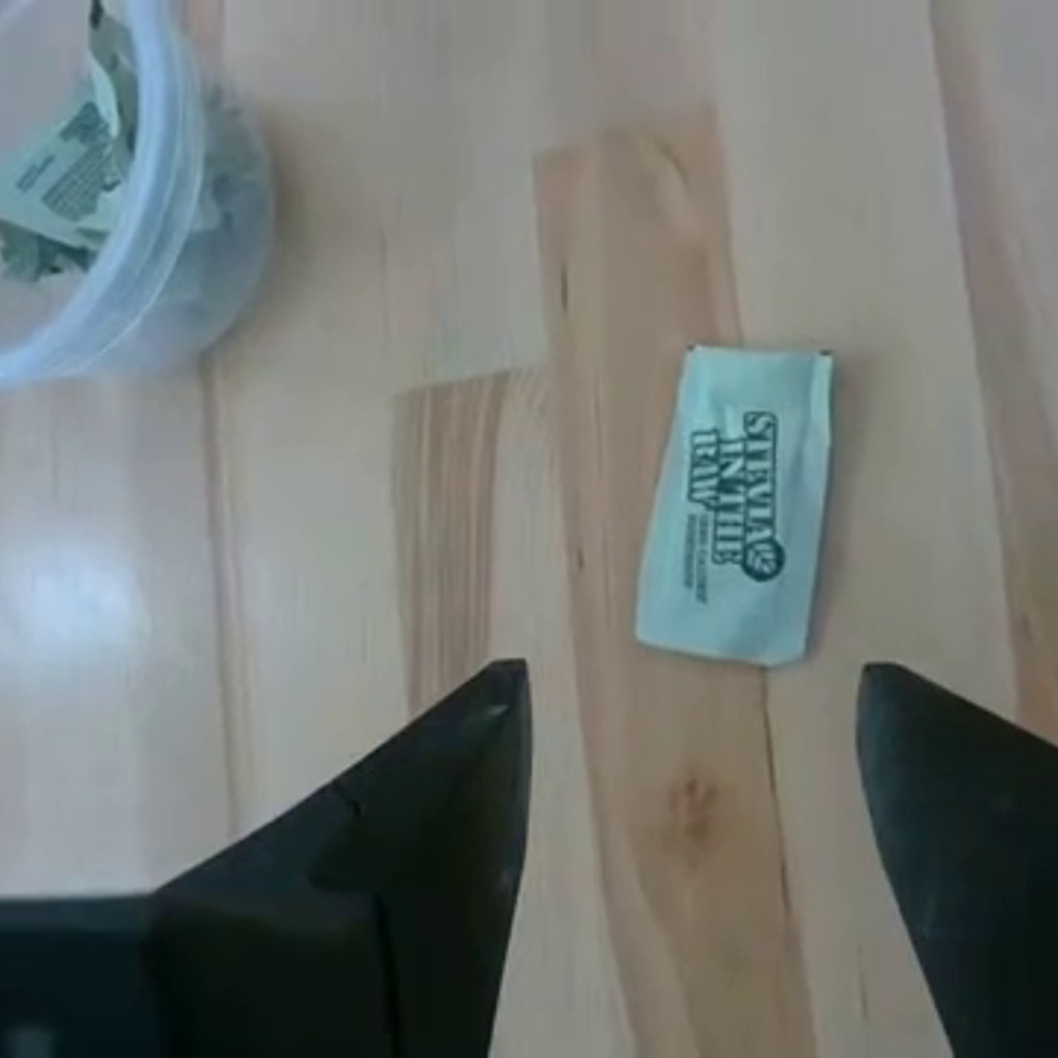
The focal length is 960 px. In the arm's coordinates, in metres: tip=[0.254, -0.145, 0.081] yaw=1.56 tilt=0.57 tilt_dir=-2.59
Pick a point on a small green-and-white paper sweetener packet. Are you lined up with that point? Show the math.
Small green-and-white paper sweetener packet: at (736, 527)
Spot straight below the gripper: (798, 685)
Offset right in the image ≈ -0.011 m
Offset up in the image ≈ 0.031 m
Image right, in the arm's axes = (cos(yaw), sin(yaw)) = (cos(1.56), sin(1.56)) = (0.011, 1.000)
Image up, in the arm's axes = (-sin(yaw), cos(yaw)) = (-1.000, 0.011)
Move = offset right × image right + offset up × image up = -0.011 × (0.011, 1.000) + 0.031 × (-1.000, 0.011) = (-0.031, -0.011) m
Goal = tip + move = (0.254, -0.145) + (-0.031, -0.011) = (0.223, -0.156) m
Length of the move = √((-0.031)² + (-0.011)²) = 0.033 m
Lined up (within 0.02 m)? 0.033 ≥ 0.02, so no
